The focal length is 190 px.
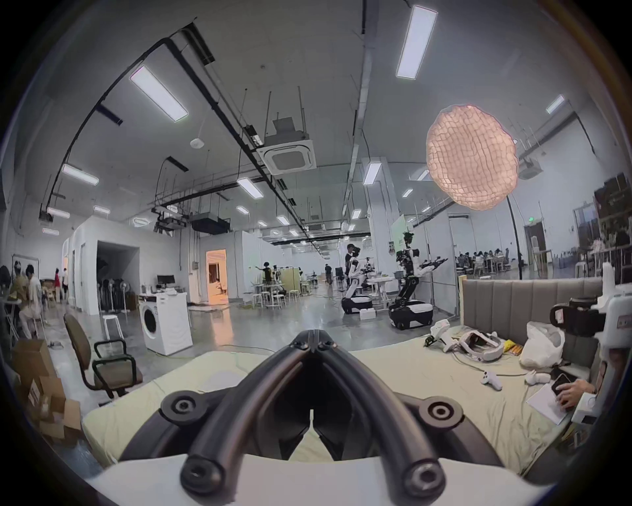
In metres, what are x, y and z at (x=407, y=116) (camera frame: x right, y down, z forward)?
(2.671, -4.033, 4.078)

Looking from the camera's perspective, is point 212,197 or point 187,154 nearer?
point 187,154

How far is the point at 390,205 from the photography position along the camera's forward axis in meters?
6.395

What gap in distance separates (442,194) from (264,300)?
9548 mm

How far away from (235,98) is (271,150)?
7.198 ft

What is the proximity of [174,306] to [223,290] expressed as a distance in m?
5.361

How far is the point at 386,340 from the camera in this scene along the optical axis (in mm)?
2279

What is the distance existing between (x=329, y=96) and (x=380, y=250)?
5.009 meters

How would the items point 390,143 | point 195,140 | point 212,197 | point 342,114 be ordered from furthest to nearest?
point 212,197, point 390,143, point 342,114, point 195,140

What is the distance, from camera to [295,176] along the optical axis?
7577mm

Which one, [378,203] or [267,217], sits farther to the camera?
[267,217]

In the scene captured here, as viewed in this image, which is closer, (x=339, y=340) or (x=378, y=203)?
(x=339, y=340)

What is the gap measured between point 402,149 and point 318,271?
19.490 ft

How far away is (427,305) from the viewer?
259.4 centimetres

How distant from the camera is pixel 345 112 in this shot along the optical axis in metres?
4.162

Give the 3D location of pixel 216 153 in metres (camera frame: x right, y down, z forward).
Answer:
(-3.369, -3.377, 5.106)

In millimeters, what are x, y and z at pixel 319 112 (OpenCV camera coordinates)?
(94, -3865, 4161)

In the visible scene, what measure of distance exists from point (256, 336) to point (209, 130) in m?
5.529

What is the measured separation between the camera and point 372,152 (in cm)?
612.6

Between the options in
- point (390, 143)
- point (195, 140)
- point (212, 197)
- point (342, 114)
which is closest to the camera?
point (195, 140)

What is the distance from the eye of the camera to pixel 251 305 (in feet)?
20.253

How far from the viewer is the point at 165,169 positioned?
505.8 centimetres

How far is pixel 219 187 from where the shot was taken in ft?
16.015
